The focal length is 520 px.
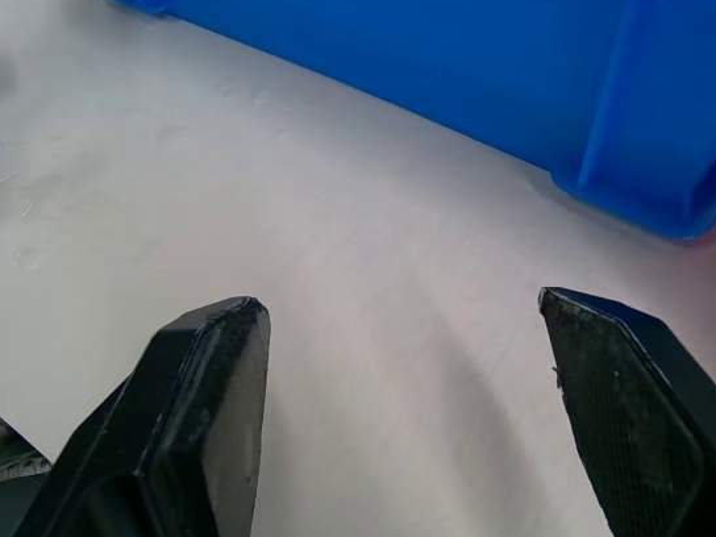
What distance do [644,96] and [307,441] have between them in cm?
13.4

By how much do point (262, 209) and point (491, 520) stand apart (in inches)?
5.07

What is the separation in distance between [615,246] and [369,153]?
9.3 centimetres

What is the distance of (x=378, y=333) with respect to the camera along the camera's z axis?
16.0 centimetres

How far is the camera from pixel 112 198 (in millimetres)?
210

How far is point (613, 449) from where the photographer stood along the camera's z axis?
0.070 meters

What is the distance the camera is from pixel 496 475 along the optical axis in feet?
0.427

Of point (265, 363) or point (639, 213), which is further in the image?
point (639, 213)

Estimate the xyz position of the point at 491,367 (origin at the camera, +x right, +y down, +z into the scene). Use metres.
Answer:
(0.038, 0.028, 0.146)

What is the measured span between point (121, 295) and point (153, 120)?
0.088 meters

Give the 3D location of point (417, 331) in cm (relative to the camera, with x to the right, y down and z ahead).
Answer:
(1.8, 1.9, 15.7)

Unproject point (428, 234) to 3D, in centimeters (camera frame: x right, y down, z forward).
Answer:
(2.4, -1.1, 17.4)

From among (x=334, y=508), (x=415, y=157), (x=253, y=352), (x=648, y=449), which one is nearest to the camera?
(x=648, y=449)

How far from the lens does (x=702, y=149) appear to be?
141mm

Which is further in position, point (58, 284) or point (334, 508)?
point (58, 284)

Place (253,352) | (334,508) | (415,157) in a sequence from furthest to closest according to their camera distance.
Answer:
(415,157) → (334,508) → (253,352)

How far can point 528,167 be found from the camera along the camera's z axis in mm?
178

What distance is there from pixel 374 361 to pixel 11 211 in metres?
0.171

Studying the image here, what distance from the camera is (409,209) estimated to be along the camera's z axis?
0.181m

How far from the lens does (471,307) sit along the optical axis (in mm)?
157

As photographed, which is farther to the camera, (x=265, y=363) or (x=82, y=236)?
(x=82, y=236)

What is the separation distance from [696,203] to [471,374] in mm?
91

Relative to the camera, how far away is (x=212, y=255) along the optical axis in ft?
0.614
